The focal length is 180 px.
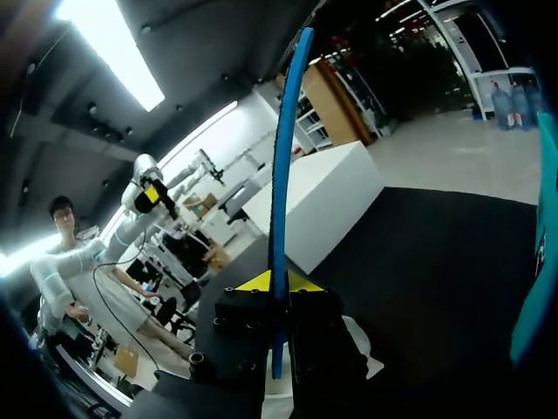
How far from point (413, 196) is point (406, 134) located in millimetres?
2643

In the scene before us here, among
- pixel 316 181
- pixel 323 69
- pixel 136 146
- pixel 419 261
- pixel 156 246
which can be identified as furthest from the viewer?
pixel 136 146

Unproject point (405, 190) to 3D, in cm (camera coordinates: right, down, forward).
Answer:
(29.9, -3.4, 36.3)

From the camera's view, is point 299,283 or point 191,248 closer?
point 299,283

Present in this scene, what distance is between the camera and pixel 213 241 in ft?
13.337

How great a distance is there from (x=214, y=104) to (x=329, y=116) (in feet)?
10.219

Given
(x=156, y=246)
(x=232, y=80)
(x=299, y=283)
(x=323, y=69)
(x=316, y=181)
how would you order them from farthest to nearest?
(x=232, y=80) → (x=323, y=69) → (x=156, y=246) → (x=316, y=181) → (x=299, y=283)

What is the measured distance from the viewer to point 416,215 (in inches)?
11.43

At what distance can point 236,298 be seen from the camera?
3.19 inches

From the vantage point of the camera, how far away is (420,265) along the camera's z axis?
0.694 feet

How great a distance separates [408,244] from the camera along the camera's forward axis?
25.9 cm

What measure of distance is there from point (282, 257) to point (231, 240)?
3857 millimetres

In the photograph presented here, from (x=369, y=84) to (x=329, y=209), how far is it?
3.254m

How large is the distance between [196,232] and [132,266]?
2177mm

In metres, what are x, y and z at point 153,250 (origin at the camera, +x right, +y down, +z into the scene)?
(-1.414, 0.504, 1.691)

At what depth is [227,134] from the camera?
4.456 metres

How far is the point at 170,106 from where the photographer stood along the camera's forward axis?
3.378m

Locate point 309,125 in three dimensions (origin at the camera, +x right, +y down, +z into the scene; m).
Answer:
(0.839, -2.257, 4.830)

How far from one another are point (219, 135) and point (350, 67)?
3.508 meters

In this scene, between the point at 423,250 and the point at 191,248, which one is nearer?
the point at 423,250

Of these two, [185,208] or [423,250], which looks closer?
[423,250]

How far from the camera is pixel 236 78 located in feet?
13.924

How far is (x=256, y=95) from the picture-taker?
4.503 meters
